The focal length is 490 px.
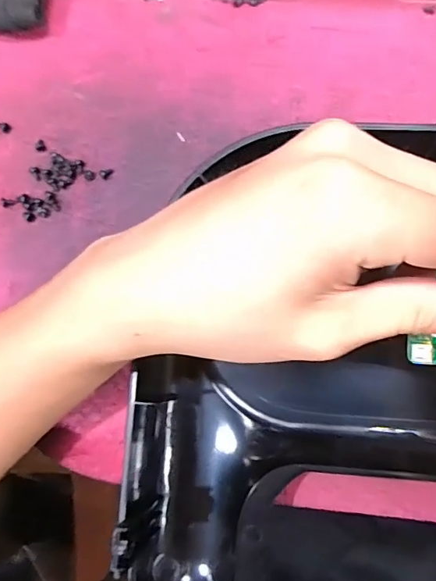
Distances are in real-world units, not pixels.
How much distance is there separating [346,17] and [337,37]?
0.035 ft

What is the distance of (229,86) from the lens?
25.0 centimetres

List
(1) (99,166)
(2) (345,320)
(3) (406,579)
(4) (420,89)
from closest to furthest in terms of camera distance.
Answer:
(2) (345,320)
(4) (420,89)
(1) (99,166)
(3) (406,579)

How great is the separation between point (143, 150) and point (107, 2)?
0.285 feet

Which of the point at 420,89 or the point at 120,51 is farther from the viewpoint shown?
the point at 120,51

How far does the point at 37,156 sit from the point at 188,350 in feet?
0.534

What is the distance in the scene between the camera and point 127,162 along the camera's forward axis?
0.256 meters

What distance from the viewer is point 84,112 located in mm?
262

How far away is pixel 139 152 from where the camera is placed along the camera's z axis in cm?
25.5

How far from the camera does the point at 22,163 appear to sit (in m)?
0.266

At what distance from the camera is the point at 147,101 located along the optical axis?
0.258 metres

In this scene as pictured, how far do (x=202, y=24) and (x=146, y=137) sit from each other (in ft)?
0.221

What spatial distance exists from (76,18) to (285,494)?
10.53 inches

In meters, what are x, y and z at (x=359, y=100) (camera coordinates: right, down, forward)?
(0.071, -0.094, 0.237)

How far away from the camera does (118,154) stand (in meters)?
0.257

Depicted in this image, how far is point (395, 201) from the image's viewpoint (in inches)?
4.78

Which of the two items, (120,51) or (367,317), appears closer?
(367,317)

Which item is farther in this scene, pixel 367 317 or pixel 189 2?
pixel 189 2

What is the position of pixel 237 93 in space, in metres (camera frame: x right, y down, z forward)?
(0.011, -0.099, 0.248)

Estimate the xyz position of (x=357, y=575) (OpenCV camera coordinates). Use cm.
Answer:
(10.4, 21.3, 34.7)

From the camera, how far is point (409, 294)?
0.147m

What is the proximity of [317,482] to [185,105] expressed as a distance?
0.196m

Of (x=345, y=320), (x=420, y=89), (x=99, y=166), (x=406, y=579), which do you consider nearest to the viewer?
(x=345, y=320)
